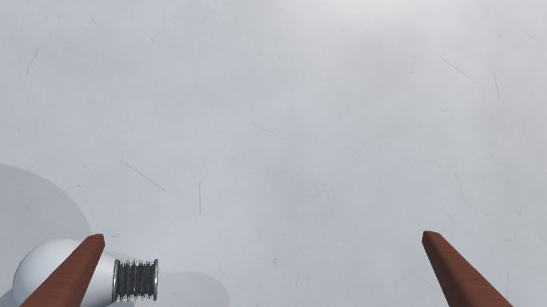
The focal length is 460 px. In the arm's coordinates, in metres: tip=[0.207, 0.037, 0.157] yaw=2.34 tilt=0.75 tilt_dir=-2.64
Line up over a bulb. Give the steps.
Bulb: at (101, 284)
Spot straight below the gripper: (212, 243)
Gap right in the picture ~ -0.045 m
Gap up in the picture ~ -0.015 m
Picture right, in the arm's axes = (cos(yaw), sin(yaw)) = (cos(2.34), sin(2.34)) = (-0.696, 0.718)
Picture up, in the arm's axes = (-sin(yaw), cos(yaw)) = (-0.718, -0.696)
Move = gap right * picture right + gap up * picture up = -0.045 * (-0.696, 0.718) + (-0.015) * (-0.718, -0.696) = (0.042, -0.022) m
Goal = tip + move = (0.207, 0.037) + (0.042, -0.022) = (0.249, 0.015) m
Distance to move = sqrt(0.042**2 + (-0.022)**2) = 0.047 m
Lined up before moving (within 0.02 m)? 0.047 >= 0.02, so no
